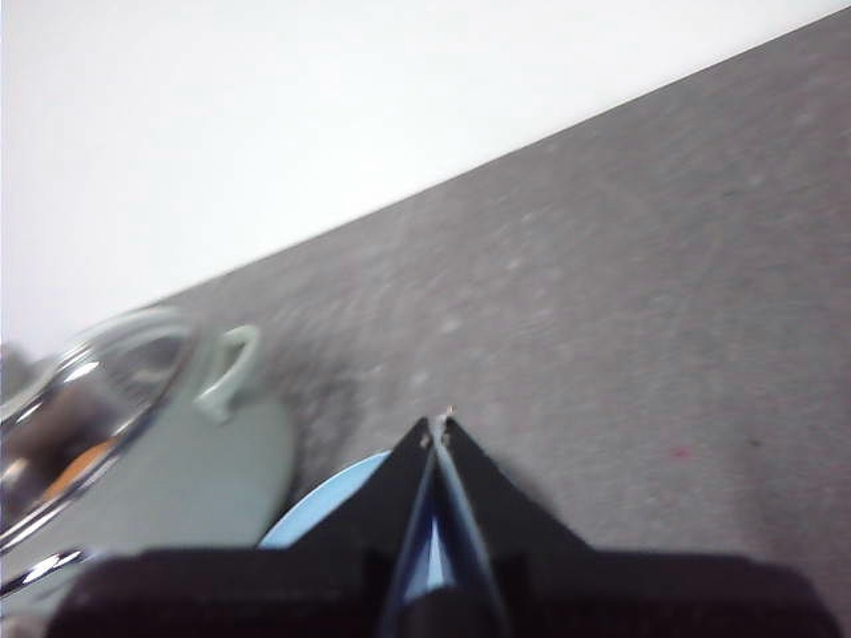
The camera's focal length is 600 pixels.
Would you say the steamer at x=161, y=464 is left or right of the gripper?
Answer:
left
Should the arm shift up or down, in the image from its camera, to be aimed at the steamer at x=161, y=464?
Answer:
down
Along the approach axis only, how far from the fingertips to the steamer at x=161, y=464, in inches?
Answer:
about 6.8 inches
